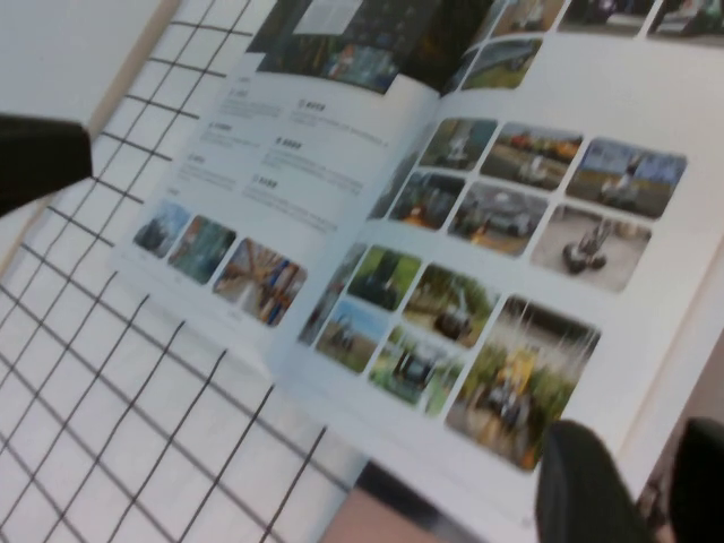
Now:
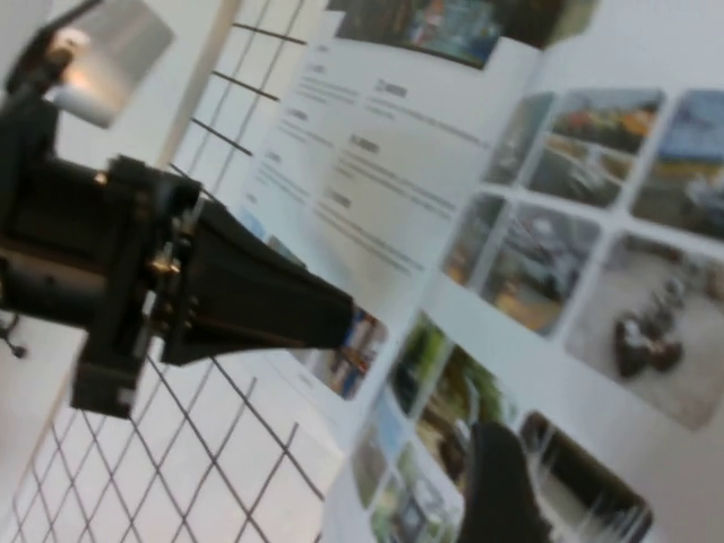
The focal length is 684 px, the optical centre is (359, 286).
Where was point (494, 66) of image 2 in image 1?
[394, 93]
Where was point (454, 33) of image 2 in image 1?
[363, 69]
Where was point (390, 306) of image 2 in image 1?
[312, 256]
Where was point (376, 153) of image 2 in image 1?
[299, 149]
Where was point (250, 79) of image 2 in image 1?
[168, 101]
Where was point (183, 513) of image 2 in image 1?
[95, 453]
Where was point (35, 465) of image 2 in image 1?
out of view
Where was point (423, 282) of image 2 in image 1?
[338, 238]
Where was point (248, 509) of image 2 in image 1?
[168, 434]
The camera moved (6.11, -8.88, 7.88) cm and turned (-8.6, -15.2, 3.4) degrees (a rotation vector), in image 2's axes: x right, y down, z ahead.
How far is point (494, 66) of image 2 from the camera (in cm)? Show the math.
In image 1: (394, 93)
Lens distortion: small
Corrected for the turn = (394, 93) rotated by (8.6, 15.2, -3.4) degrees = (575, -45)
Disparity in y = -45 - 66 = -111 px
Pixels from centre = -45 - 286 = -331 px
Depth = (focal length * move down - pixels from centre * move ahead) / disparity = (684 * (-8.88) - (-331) * 7.88) / (-111) = (-6073.92 - (-2608.28)) / (-111) = -3465.64 / (-111) = 31.2 cm
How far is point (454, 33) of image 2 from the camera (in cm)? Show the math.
In image 1: (363, 69)
Lens distortion: small
Corrected for the turn = (363, 69) rotated by (8.6, 15.2, -3.4) degrees = (538, -67)
Disparity in y = -67 - 33 = -100 px
Pixels from centre = -67 - 286 = -353 px
Depth = (focal length * move down - pixels from centre * move ahead) / disparity = (684 * (-8.88) - (-353) * 7.88) / (-100) = (-6073.92 - (-2781.64)) / (-100) = -3292.28 / (-100) = 32.9 cm
